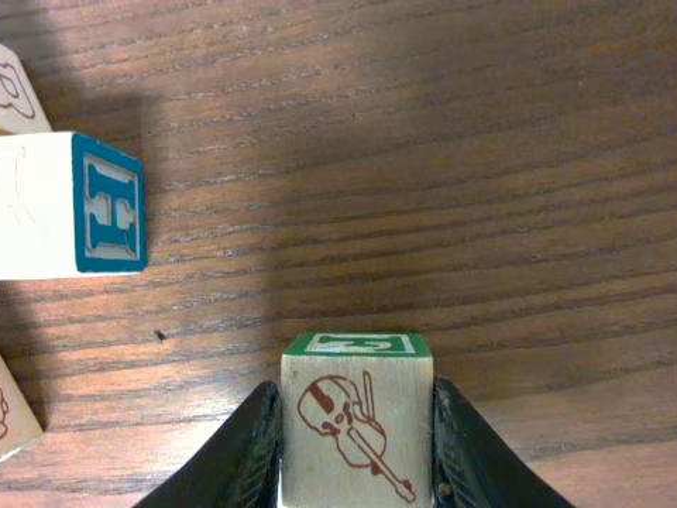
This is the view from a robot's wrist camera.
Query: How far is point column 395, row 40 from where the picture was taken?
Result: 120 mm.
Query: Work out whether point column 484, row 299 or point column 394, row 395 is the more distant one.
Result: Point column 484, row 299.
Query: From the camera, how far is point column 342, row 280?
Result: 121 mm.
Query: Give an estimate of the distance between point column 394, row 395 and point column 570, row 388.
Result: 58 mm.
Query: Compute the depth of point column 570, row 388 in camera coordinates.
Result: 116 mm.
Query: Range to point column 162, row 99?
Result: 124 mm.
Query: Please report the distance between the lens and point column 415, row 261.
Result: 119 mm.
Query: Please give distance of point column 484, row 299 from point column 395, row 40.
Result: 72 mm.
